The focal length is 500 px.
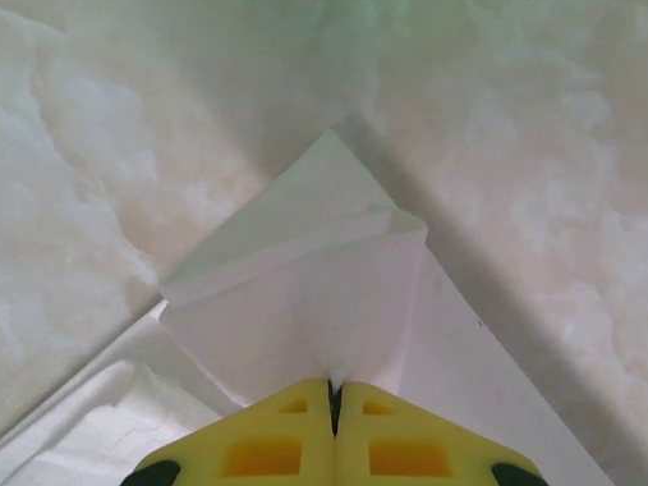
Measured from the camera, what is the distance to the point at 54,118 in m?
0.155

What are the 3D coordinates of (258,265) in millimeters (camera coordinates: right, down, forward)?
(-21, 7, 161)

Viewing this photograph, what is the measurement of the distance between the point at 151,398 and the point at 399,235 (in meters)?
0.101

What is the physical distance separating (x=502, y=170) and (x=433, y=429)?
0.430 feet

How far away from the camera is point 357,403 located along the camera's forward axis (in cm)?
8.3

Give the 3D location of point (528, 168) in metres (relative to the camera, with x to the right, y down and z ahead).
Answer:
(0.076, -0.028, 0.184)

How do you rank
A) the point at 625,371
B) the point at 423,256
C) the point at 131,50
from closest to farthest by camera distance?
the point at 131,50 → the point at 423,256 → the point at 625,371

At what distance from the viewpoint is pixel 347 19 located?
0.544 ft

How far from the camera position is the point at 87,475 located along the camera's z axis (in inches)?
6.82

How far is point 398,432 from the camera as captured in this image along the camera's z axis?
7.3 centimetres

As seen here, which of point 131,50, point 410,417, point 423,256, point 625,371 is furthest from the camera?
point 625,371

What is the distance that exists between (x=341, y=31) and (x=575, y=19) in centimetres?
8.8

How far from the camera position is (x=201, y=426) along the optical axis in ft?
0.581

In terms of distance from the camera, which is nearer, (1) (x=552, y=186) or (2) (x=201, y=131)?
(2) (x=201, y=131)

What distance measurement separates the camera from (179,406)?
17.5 cm

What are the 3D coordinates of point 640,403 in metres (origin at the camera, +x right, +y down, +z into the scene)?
(0.132, 0.067, 0.208)

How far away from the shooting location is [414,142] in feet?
0.577

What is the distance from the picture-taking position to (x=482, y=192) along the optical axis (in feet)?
0.599

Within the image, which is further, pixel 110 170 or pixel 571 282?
pixel 571 282

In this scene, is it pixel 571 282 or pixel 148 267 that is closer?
pixel 148 267

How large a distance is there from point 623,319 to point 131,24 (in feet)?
0.693
